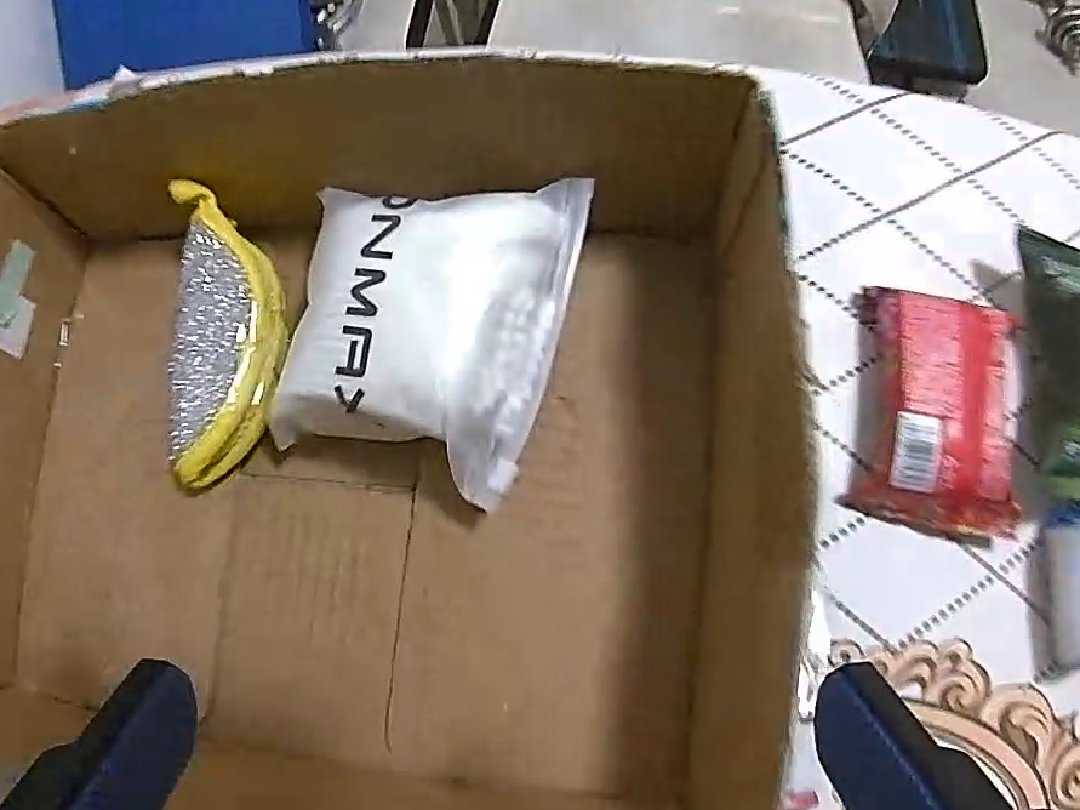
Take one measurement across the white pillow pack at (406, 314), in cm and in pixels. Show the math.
Real span ≈ 9.4 cm
Edges: (307, 291), (556, 350)
Span in the image = √((556 - 307)² + (350 - 291)²) = 256 px
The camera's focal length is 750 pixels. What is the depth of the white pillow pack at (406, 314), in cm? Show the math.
Depth = focal length × real span / span in the image = 750 × 9.4 / 256 = 27.5 cm
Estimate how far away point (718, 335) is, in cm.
28.8
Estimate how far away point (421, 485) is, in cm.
29.9
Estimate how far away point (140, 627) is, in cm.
29.9
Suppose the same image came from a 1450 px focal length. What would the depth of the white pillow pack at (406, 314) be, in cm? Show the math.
Depth = focal length × real span / span in the image = 1450 × 9.4 / 256 = 53.2 cm
